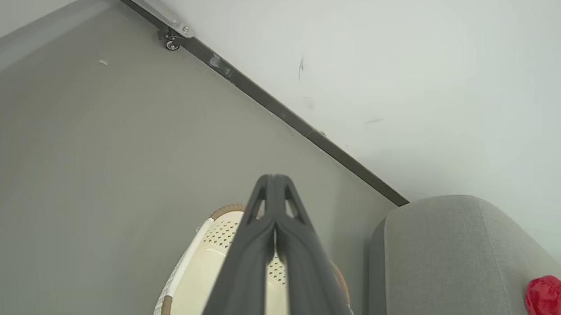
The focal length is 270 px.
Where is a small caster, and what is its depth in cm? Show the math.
Pixel: (171, 38)
Edge pixels: (158, 31), (180, 46)
Size in the image = √((180 − 158)² + (46 − 31)²) = 27 px
True size ≈ 7.0 cm
Distance = focal length × true size / size in the image = 270 × 7.0 / 27 = 70.0 cm
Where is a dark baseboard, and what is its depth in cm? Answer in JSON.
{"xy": [194, 45], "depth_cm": 80.9}
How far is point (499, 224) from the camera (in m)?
0.58
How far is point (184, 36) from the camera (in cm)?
75.0
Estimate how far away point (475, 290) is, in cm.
49.3
